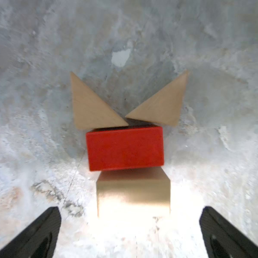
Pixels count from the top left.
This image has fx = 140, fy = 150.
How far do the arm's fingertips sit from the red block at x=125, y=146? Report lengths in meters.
0.043 meters.
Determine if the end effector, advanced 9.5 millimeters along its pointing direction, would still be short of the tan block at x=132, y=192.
Yes.
